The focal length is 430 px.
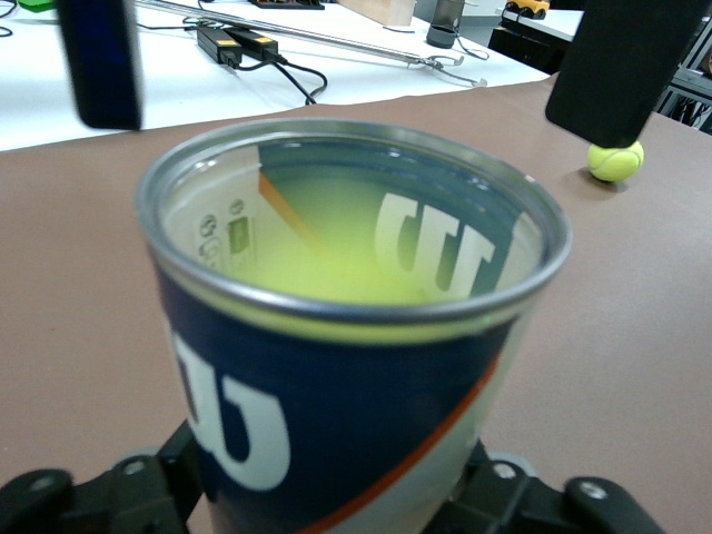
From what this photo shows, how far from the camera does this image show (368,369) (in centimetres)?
7.2

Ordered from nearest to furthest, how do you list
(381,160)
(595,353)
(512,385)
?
(381,160) < (512,385) < (595,353)

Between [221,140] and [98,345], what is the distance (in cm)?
23.3

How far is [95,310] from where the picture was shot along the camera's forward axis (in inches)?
12.01

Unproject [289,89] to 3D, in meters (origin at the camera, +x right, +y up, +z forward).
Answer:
(-0.112, 0.293, 0.690)

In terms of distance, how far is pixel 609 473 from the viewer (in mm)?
276

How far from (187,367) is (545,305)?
14.27 inches

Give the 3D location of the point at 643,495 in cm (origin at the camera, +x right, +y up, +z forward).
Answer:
(17.8, -14.0, 26.8)

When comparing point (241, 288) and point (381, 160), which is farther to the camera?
point (381, 160)

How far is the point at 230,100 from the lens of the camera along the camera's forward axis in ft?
2.061

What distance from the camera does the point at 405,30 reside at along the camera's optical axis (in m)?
1.141

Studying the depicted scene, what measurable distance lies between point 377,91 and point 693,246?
0.518 meters

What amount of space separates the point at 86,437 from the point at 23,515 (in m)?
0.177

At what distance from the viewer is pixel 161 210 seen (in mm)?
93

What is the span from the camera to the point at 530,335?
14.03 inches

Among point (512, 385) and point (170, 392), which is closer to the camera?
point (170, 392)

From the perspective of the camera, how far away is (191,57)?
733mm

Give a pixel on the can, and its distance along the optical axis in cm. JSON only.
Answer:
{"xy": [346, 356], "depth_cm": 7.0}
